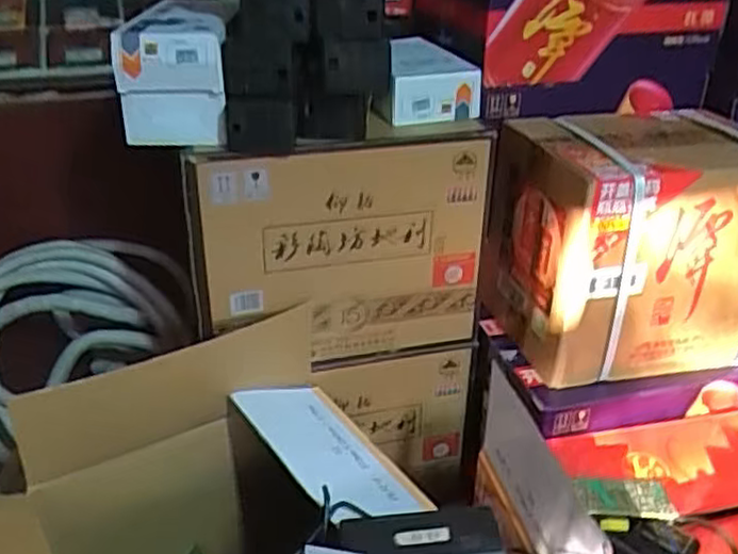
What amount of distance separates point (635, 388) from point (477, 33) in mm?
581

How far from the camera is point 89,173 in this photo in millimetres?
1180

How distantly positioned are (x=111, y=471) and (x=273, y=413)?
8.27 inches

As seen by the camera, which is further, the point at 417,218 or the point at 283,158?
the point at 417,218

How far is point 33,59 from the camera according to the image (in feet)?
3.55

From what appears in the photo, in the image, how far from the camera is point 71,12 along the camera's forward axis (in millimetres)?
1110

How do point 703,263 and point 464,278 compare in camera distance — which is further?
point 464,278

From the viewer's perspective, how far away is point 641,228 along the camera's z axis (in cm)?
85.3

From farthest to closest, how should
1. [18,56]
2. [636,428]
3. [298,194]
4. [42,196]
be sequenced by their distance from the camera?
[42,196] → [18,56] → [636,428] → [298,194]

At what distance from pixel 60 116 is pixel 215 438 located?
0.54 metres

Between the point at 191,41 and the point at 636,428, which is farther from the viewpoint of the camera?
the point at 636,428

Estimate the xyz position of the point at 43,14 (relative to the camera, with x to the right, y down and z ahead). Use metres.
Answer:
(-0.506, -0.408, 1.144)

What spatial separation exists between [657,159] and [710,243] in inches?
4.89

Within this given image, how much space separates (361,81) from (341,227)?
0.575ft

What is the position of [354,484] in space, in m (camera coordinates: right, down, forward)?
(-0.017, 0.238, 0.846)

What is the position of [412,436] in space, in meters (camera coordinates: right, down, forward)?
(0.066, 0.241, 1.117)

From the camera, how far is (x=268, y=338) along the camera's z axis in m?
0.92

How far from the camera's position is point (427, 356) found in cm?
105.2

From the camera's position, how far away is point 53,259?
1167mm

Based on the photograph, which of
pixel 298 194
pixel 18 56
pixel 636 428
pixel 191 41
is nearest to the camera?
pixel 191 41

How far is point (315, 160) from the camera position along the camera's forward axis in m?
0.85

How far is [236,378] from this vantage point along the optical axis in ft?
3.02

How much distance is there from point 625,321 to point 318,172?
0.42 meters
